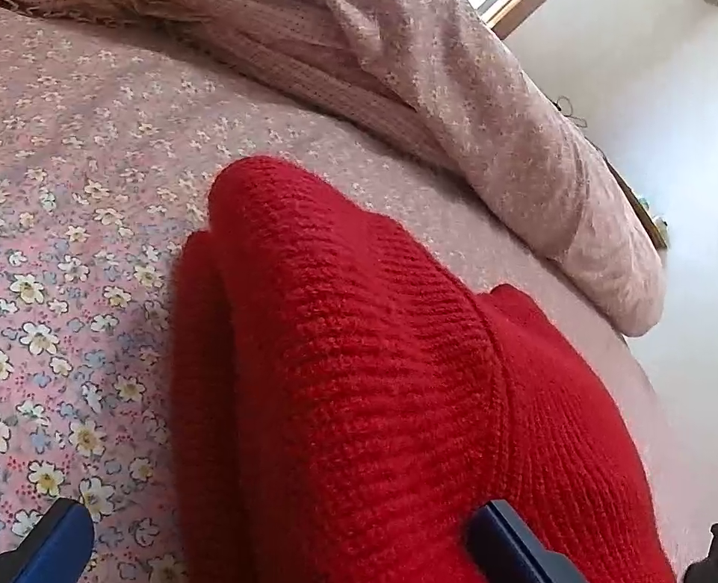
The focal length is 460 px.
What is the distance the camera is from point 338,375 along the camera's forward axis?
8.9 cm

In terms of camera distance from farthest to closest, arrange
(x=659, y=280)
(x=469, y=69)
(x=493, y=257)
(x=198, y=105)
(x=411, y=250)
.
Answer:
1. (x=659, y=280)
2. (x=493, y=257)
3. (x=469, y=69)
4. (x=198, y=105)
5. (x=411, y=250)

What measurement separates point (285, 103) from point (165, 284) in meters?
0.247

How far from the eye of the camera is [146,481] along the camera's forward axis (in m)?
0.106

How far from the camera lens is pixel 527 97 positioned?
431 millimetres

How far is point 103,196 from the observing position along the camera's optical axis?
16.6 centimetres

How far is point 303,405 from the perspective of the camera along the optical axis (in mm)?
84

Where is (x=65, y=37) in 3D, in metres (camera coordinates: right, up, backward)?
(-0.178, 0.180, -0.223)

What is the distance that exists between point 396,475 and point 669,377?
80.55 inches

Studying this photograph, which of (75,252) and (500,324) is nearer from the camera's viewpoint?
(75,252)

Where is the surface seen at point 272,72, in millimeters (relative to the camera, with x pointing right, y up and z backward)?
(-63, 185, -347)

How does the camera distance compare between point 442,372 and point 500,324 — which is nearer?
point 442,372

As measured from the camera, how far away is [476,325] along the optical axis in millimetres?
147

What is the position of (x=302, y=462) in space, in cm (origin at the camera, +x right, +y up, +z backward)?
(-1.0, -3.1, -8.0)

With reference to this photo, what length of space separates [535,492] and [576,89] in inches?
117.99

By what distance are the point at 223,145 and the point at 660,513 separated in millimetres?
617

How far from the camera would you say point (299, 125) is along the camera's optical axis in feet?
1.092

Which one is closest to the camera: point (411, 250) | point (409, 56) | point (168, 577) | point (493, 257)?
point (168, 577)

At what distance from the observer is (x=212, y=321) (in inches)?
5.57

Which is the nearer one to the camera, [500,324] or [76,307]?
[76,307]

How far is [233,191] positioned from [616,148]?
9.092 feet

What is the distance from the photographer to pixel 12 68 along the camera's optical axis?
176 mm

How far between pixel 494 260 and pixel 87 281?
0.402 metres
